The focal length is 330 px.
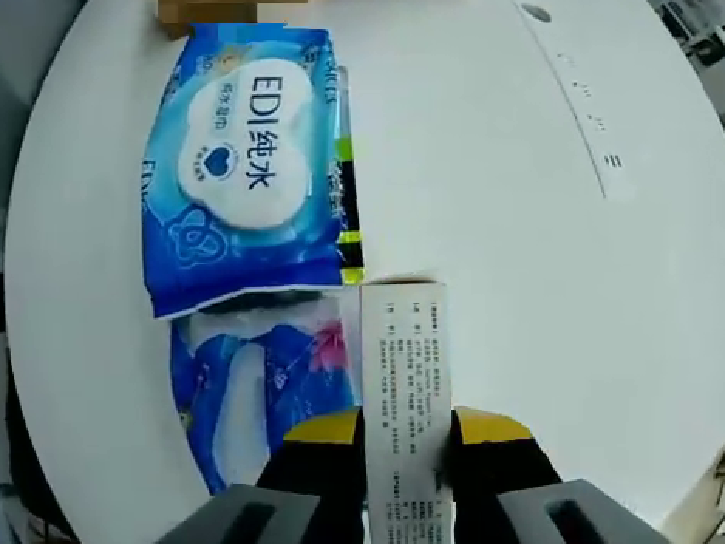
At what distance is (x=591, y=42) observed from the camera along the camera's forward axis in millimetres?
261

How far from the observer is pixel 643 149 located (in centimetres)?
24.2

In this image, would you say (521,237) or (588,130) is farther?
(588,130)

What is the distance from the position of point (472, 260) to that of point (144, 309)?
0.215 metres

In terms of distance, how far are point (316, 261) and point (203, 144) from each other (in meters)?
0.089

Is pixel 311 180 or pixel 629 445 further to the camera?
pixel 629 445

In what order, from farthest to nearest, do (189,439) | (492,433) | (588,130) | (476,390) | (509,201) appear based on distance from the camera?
1. (588,130)
2. (509,201)
3. (476,390)
4. (189,439)
5. (492,433)

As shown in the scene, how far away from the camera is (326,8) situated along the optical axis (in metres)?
0.219

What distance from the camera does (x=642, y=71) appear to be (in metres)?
0.272

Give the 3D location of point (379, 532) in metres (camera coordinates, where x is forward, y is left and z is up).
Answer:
(0.083, -0.002, -0.087)

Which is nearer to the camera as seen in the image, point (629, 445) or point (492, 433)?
point (492, 433)

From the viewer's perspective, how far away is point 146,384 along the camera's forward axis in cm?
16.8

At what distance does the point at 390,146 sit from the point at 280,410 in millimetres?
171

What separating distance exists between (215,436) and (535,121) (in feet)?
0.999

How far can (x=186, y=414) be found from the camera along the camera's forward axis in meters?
0.121

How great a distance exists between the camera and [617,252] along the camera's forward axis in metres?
0.217

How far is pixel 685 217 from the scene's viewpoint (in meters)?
0.240

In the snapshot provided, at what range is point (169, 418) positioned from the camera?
0.167 m

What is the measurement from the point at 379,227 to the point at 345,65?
13.2cm

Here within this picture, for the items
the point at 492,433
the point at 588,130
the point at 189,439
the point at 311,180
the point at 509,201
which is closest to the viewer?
the point at 492,433

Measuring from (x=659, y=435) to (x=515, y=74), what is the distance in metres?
0.394

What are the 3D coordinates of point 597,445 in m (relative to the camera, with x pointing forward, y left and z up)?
(0.192, -0.190, -0.150)

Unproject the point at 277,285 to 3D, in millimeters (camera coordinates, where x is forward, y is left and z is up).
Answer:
(141, 38, -6)
